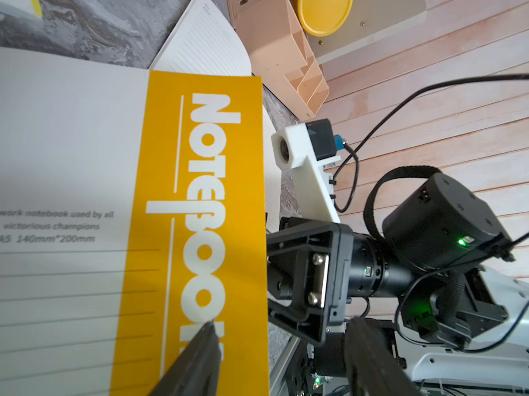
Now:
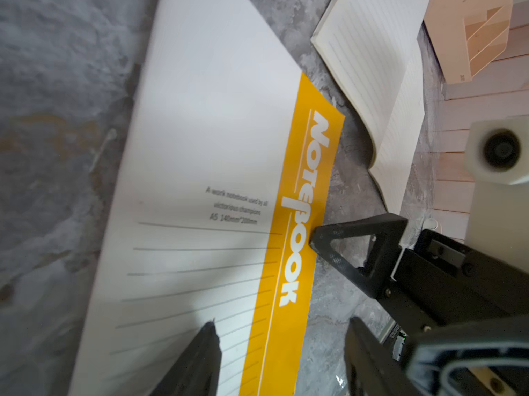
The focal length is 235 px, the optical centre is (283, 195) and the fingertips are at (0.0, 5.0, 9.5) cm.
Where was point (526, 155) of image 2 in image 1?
[289, 148]
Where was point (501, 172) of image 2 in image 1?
[287, 161]
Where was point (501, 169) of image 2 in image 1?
[287, 160]
